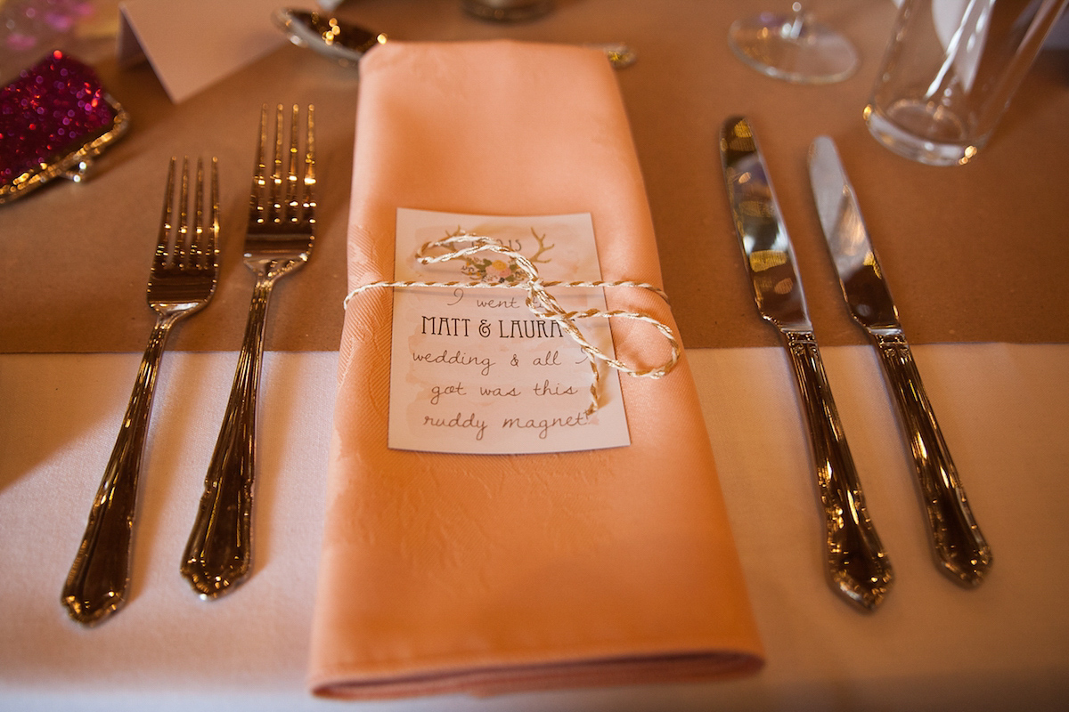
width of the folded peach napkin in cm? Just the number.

11.6

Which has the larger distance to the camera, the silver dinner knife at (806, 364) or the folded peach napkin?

silver dinner knife

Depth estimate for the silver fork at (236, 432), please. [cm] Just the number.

27.1

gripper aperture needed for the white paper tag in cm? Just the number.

8.2

